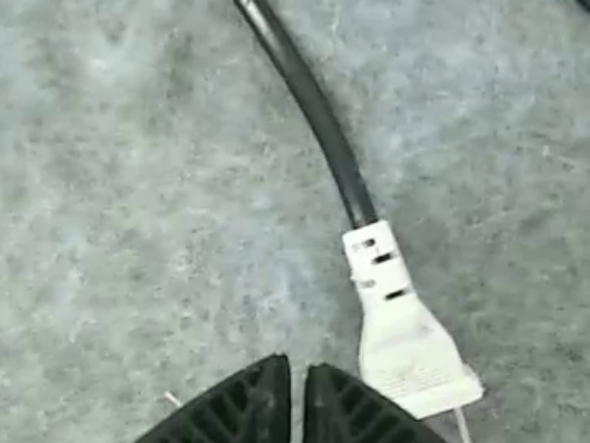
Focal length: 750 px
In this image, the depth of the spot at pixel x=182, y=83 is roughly 15.9 centimetres.
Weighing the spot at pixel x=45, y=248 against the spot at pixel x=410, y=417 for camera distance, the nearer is the spot at pixel x=410, y=417.
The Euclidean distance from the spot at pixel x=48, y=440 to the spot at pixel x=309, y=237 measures 7.0 centimetres.
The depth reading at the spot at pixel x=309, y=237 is 16.1 centimetres.
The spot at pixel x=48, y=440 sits 16.1 centimetres from the camera.
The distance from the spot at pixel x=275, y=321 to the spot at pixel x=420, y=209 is 4.0 centimetres.
